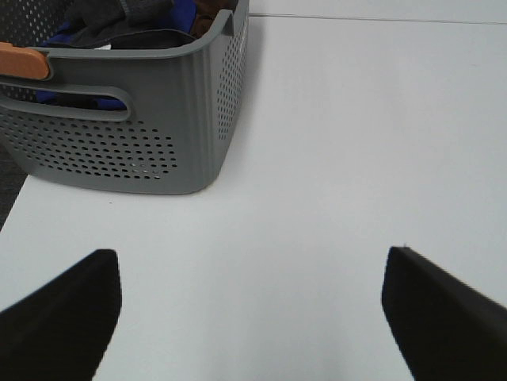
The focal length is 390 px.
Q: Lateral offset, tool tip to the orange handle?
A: The lateral move that lines the hand up with the orange handle is 6.5 inches to the left.
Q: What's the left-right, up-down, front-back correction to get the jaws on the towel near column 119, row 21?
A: The three-part move needed to put the fingertips on the towel is 6.1 inches to the left, 3.0 inches up and 16.3 inches forward.
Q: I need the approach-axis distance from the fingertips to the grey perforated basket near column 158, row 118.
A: Along the tool axis, the grey perforated basket sits beyond the tool tip by 9.3 inches.
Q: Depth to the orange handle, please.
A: The orange handle appears at a camera distance of 11.4 inches.
